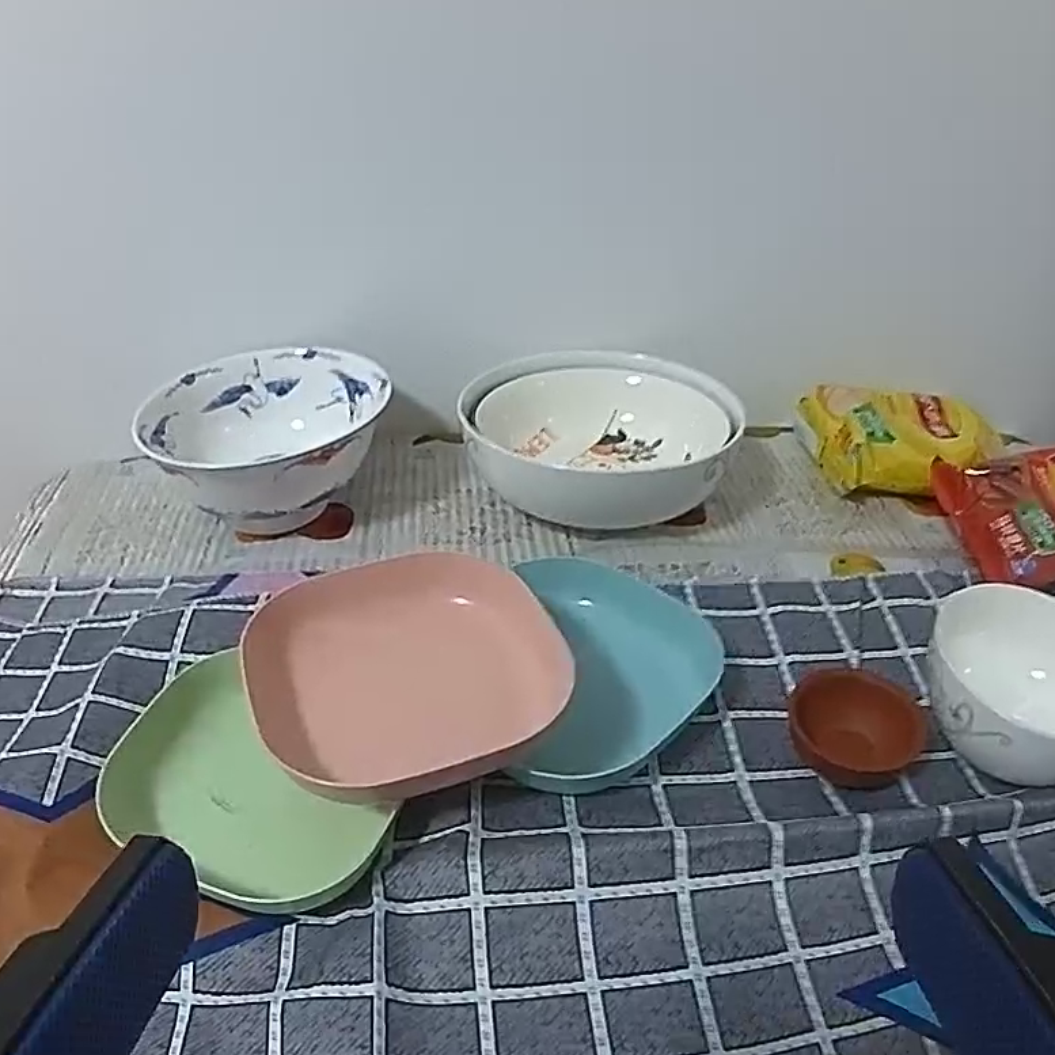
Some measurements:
Determine if the blue plate at (646, 651) sits right or left of the white bowl at (1032, 689) in the picture. Left
Which horizontal direction does the white bowl at (1032, 689) take toward the pink square plate at (398, 676) in this image, right or left? Left
Is the gripper opening of 0.26 m wide enough to fit around the pink square plate at (398, 676)? Yes
